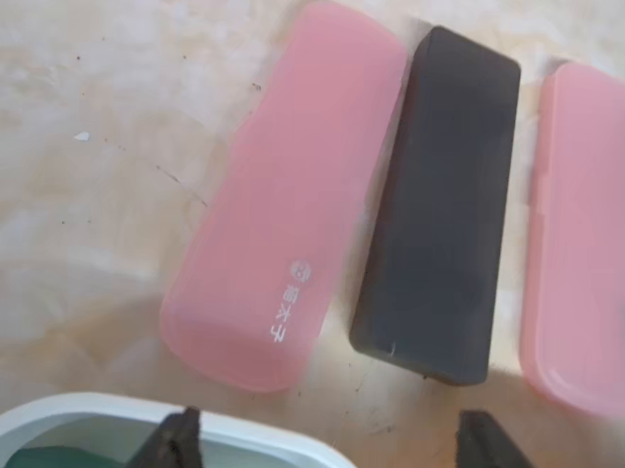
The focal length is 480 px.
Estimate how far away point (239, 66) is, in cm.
29.0
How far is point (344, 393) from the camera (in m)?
0.242
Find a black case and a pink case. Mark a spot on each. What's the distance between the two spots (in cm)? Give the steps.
Black case: at (424, 307), depth: about 24.0 cm
Pink case: at (244, 307), depth: about 22.5 cm
Difference across the image: about 8.8 cm
Depth difference = 24.0 - 22.5 = 1.5 cm
Total distance = sqrt(difference across the image^2 + depth difference^2) = sqrt(8.8^2 + 1.5^2) = 8.9 cm
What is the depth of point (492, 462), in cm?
7.8
